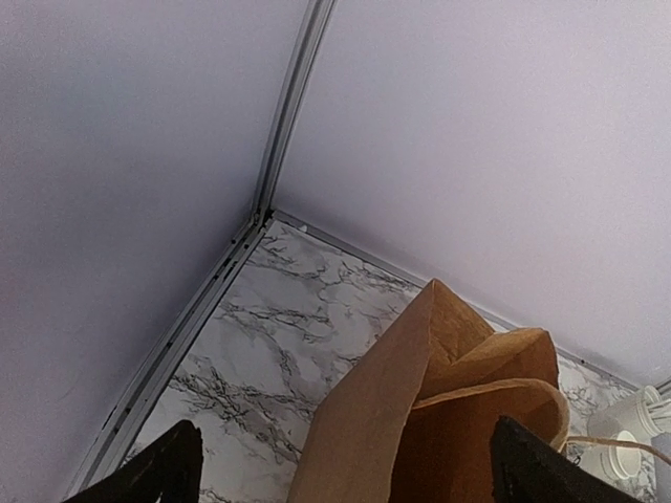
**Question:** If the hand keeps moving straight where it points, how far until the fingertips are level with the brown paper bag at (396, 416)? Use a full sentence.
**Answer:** Depth-wise, along the approach, the brown paper bag lies in front of the fingers by 58mm.

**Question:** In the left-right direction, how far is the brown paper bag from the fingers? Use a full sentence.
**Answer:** The TCP must translate sideways to align with the brown paper bag, by 27mm to the right.

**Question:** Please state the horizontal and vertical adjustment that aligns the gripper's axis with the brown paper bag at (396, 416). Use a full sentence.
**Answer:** The sideways and vertical offset from the gripper's axis to the brown paper bag at (396, 416) is 27mm to the right and 58mm down.

